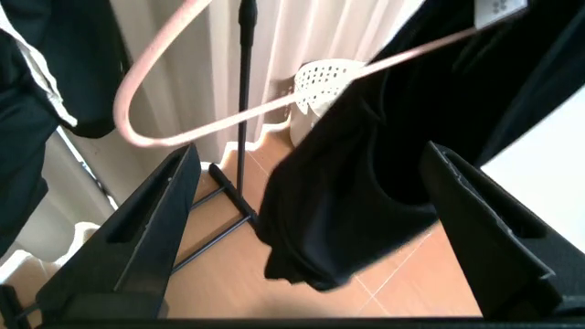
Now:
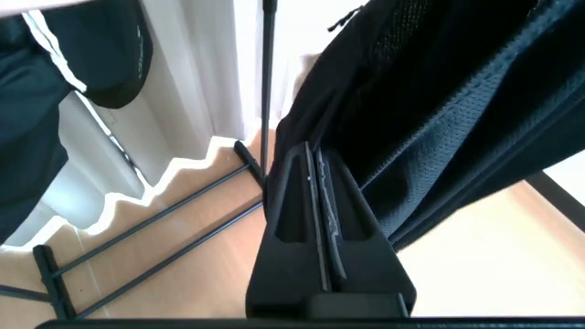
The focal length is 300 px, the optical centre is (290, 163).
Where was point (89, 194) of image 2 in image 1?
[58, 225]
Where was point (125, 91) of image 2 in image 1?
[109, 123]
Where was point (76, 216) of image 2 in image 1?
[44, 248]
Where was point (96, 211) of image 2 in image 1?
[66, 242]
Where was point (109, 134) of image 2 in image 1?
[81, 162]
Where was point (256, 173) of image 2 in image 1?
[232, 194]
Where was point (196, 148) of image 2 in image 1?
hidden
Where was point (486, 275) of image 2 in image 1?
[453, 279]
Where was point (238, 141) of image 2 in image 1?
[212, 164]
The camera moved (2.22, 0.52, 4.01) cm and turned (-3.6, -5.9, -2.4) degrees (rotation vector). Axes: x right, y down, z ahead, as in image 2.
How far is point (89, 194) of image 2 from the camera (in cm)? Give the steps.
Same point in image 1: (58, 225)
Lens distortion: small
With the camera's turn undone = (58, 225) rotated by (3.6, 5.9, 2.4) degrees = (104, 194)
Parallax in x = 104 - 89 = 15 px
Pixels from centre = 104 - 290 = -186 px
Depth = (focal length * move right - pixels from centre * move ahead) / parallax = (300 * 2.22 - (-186) * 4.01) / 15 = (666 - (-745.86)) / 15 = 1411.86 / 15 = 94.1 cm
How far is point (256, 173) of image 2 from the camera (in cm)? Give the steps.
Same point in image 1: (232, 194)
Lens distortion: small
With the camera's turn undone = (232, 194) rotated by (3.6, 5.9, 2.4) degrees = (263, 173)
Parallax in x = 263 - 256 = 7 px, too small to triangulate
Depth by eye: about 117.0 cm
